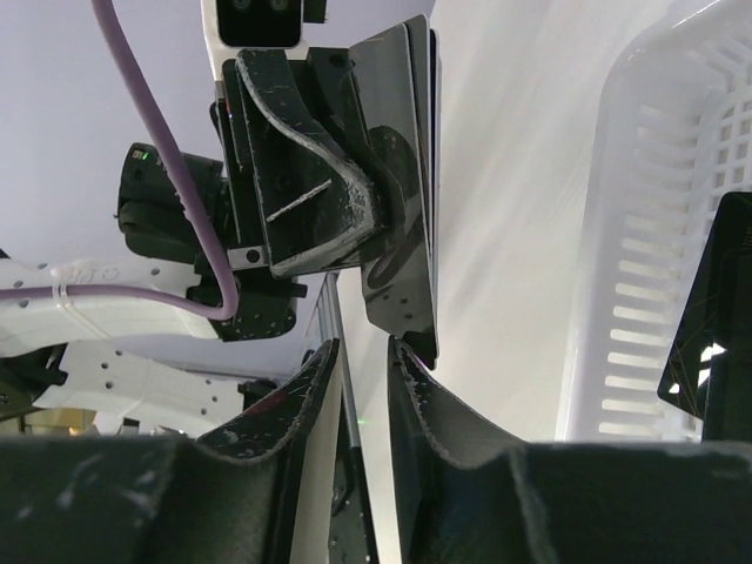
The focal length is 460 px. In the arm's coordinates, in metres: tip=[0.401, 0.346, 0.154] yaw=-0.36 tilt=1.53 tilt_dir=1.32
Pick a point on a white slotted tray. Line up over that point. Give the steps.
White slotted tray: pixel (675, 120)
Where the gripper would land: (623, 393)
Error right in the image: about 0.062 m
Error up in the image: about 0.100 m
Image right, in the arm's axes = (cos(yaw), sin(yaw)) = (cos(-0.36), sin(-0.36)) = (0.936, -0.352)
Image up, in the arm's axes = (-sin(yaw), cos(yaw)) = (0.352, 0.936)
Move = error right * image right + error up * image up = 0.062 * (0.936, -0.352) + 0.100 * (0.352, 0.936) = (0.093, 0.072) m
Target = tip + move = (0.401, 0.346) + (0.093, 0.072) = (0.494, 0.418) m
Distance to move = sqrt(0.093^2 + 0.072^2) = 0.118 m
Lined up to begin with (within 0.02 m)? 0.118 >= 0.02, so no
